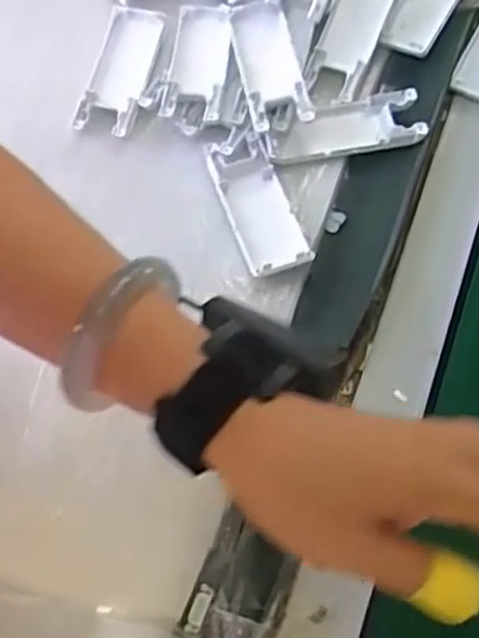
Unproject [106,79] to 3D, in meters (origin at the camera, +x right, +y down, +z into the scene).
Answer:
(-0.098, -0.176, 0.565)

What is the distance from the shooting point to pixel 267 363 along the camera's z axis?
303 mm

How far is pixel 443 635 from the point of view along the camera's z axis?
468 mm

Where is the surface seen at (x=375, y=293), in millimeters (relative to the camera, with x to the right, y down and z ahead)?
(84, -16, 467)

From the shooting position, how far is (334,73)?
534mm

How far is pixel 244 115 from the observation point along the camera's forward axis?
20.17 inches

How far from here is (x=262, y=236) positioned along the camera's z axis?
1.570 feet

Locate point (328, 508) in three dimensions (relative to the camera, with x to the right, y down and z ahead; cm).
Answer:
(3.3, 7.0, 27.9)

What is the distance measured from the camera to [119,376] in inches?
12.33

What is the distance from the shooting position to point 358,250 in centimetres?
47.3

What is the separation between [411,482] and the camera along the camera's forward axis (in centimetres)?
27.0

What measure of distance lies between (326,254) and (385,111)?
11.5 cm

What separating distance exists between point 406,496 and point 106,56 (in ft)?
1.368

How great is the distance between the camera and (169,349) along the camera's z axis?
29.9 cm

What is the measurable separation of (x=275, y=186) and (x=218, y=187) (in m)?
0.037
